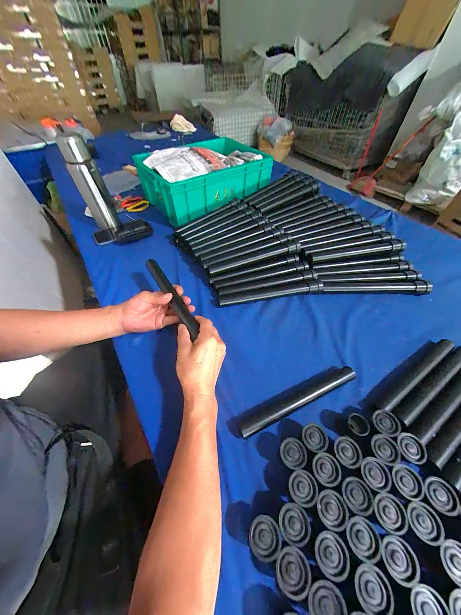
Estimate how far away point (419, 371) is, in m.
0.357
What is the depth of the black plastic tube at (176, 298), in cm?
43.1
